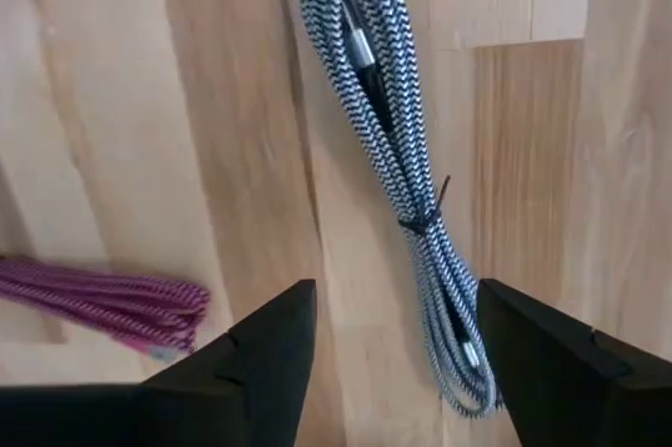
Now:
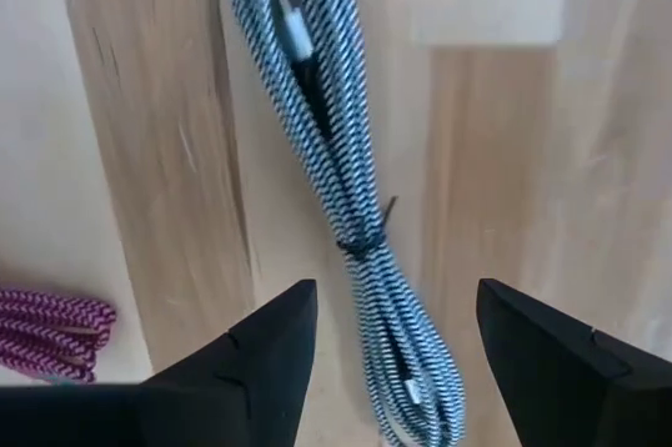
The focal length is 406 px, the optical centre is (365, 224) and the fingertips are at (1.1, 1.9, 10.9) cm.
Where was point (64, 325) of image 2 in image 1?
[169, 306]
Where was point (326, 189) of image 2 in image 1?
[389, 174]
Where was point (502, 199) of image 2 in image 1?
[542, 173]
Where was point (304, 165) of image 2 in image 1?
[369, 155]
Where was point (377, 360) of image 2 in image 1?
[436, 326]
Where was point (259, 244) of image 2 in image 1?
[329, 227]
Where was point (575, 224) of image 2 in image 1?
[611, 192]
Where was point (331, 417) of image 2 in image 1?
[394, 384]
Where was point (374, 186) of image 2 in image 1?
[429, 169]
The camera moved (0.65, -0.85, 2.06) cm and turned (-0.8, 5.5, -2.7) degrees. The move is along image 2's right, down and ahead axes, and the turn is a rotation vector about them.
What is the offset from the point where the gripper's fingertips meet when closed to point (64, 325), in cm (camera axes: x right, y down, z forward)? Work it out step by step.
Match in image 1: (169, 306)
Lens distortion: small
Corrected for the turn = (169, 306) rotated by (0.8, -5.5, 2.7) degrees = (115, 294)
Disparity in x = 115 - 64 = 51 px
Pixels from centre = 115 - 365 = -250 px
Depth = (focal length · move right - pixels from centre · move ahead) / disparity = (406 · 0.65 - (-250) · 2.06) / 51 = (263.9 - (-515)) / 51 = 778.9 / 51 = 15.3 cm
Right of the camera ≈ -11.5 cm
Down from the camera ≈ 3.8 cm
Offset = (right, down, depth) - fingertips = (-11.5, 3.8, 15.3) - (1.1, 1.9, 10.9) = (-12.6, 1.9, 4.4) cm
Between the fingers? no
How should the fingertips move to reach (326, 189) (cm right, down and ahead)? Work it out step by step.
Match in image 1: (389, 174)
Lens distortion: small
Corrected for the turn = (389, 174) rotated by (0.8, -5.5, 2.7) degrees = (352, 169)
Disparity in x = 352 - 326 = 26 px
Pixels from centre = 352 - 365 = -13 px
Depth = (focal length · move right - pixels from centre · move ahead) / disparity = (406 · 0.65 - (-13) · 2.06) / 26 = (263.9 - (-26.78)) / 26 = 290.68 / 26 = 11.2 cm
Right of the camera = (x - centre x) · depth / focal length = (326 - 365) · 11.2 / 406 = -1.1 cm
Down from the camera = (y - centre y) · depth / focal length = (189 - 224) · 11.2 / 406 = -1.0 cm
Offset = (right, down, depth) - fingertips = (-1.1, -1.0, 11.2) - (1.1, 1.9, 10.9) = (-2.2, -2.9, 0.3) cm
Between the fingers? no
